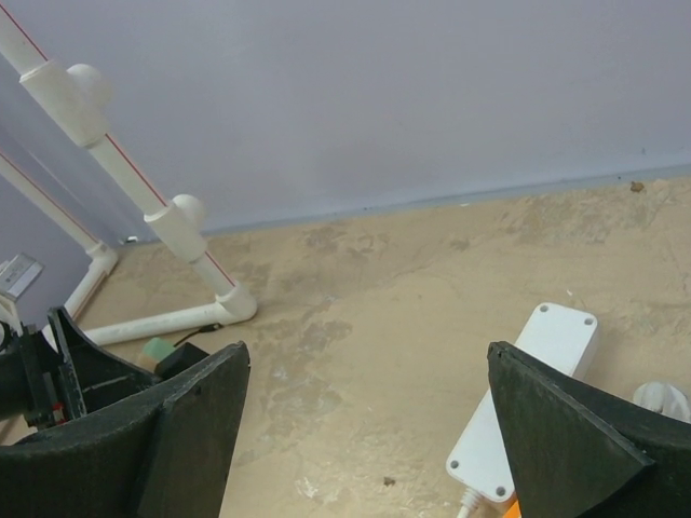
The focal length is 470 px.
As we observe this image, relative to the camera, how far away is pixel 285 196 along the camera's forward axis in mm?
713

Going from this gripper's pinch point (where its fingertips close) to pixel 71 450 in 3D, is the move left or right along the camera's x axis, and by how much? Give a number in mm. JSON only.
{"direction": "left", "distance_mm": 43}

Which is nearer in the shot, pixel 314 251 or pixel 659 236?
pixel 659 236

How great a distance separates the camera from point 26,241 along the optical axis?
813 millimetres

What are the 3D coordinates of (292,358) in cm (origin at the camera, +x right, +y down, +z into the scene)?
(-5.7, 10.7, 50.6)

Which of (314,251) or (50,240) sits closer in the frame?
(314,251)

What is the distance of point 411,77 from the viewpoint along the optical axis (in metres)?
0.506

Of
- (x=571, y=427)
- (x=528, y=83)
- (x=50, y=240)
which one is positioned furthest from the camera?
(x=50, y=240)

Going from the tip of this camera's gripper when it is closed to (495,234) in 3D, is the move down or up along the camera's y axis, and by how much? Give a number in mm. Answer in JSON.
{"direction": "up", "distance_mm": 55}

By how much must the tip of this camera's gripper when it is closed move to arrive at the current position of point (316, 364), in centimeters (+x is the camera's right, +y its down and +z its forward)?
(-3.6, 8.0, 33.7)

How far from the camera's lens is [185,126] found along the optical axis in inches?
26.53

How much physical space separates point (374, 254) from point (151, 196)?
250 mm

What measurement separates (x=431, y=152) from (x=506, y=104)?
4.31 inches

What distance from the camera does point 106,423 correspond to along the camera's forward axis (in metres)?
0.081

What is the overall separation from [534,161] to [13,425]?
75.1cm

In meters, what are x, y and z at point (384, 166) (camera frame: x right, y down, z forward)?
(0.052, -0.120, 0.610)

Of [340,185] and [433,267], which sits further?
[340,185]

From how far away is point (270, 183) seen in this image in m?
0.702

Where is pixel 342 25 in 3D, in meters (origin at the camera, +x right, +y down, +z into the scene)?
(-0.002, -0.243, 0.490)

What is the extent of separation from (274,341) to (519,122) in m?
0.365

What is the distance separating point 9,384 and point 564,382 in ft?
1.332

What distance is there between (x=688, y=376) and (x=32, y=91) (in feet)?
1.791

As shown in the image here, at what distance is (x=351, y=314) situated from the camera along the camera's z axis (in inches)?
20.12

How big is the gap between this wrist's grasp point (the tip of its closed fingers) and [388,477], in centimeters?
26.5

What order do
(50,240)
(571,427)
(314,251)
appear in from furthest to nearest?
(50,240)
(314,251)
(571,427)

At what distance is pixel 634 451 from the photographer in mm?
63

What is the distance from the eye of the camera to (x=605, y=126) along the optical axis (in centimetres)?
47.4
